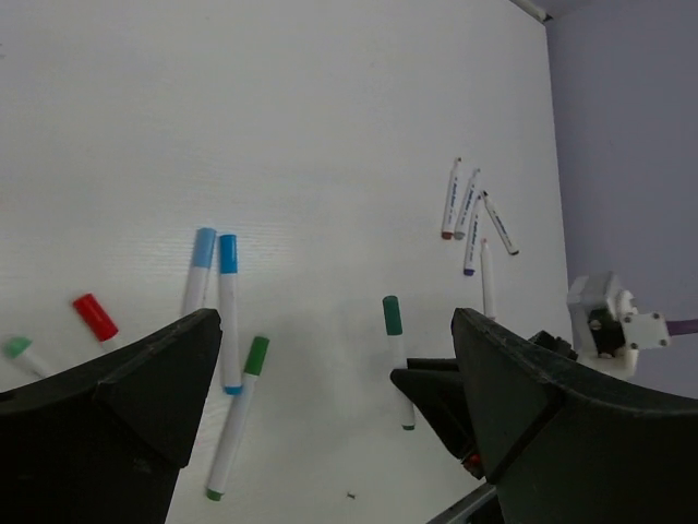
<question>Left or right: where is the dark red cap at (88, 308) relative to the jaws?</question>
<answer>left</answer>
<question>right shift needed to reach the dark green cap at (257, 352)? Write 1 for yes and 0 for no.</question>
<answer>0</answer>
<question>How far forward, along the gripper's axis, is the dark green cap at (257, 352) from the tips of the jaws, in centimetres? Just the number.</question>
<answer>8.0</answer>
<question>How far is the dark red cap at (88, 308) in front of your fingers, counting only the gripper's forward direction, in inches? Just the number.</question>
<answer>2.5</answer>
